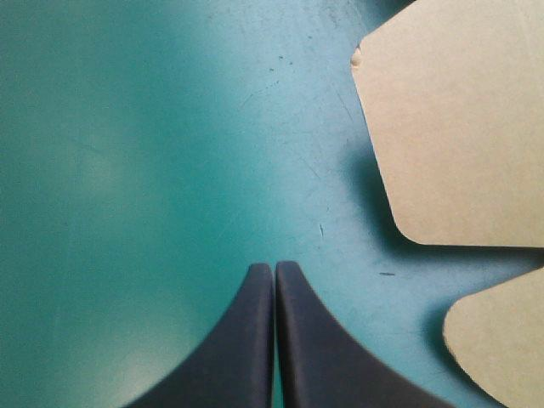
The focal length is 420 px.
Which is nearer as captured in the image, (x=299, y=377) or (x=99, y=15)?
(x=299, y=377)

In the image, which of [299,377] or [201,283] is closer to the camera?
[299,377]

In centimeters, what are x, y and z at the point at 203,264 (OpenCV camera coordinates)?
(-4.5, 5.6, 29.0)

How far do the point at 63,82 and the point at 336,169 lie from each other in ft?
0.787

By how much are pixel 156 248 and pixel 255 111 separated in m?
0.126

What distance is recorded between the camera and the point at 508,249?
27.2 centimetres

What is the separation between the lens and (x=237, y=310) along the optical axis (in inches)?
3.52

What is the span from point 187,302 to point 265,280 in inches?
7.72

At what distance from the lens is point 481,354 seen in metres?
0.249

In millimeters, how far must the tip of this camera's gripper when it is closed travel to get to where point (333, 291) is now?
165

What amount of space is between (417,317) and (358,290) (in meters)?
0.039

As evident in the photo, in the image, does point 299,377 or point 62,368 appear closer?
point 299,377

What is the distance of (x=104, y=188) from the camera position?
319 mm

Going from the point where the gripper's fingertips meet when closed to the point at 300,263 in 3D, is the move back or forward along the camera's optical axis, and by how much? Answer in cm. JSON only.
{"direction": "forward", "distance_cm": 16.3}

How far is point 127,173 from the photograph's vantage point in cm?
32.1

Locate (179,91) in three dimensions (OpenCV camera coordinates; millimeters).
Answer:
(-72, -74, 340)

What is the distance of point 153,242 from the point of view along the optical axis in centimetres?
30.0

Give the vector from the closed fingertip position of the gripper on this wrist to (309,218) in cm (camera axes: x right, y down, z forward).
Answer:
(2.7, -0.7, 17.3)

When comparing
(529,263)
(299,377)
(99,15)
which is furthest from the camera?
(99,15)

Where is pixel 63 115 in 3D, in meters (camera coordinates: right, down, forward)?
(-0.167, -0.056, 0.346)

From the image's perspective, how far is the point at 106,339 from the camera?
0.281m

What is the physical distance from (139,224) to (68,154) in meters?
0.087

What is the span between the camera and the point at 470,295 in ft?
0.856

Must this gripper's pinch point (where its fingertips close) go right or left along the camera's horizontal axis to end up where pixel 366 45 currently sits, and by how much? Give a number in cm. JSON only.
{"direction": "right", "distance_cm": 5.6}

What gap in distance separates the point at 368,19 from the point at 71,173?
265 mm

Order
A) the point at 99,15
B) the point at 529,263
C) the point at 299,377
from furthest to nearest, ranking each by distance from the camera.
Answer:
the point at 99,15 > the point at 529,263 > the point at 299,377

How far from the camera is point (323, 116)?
0.318 metres
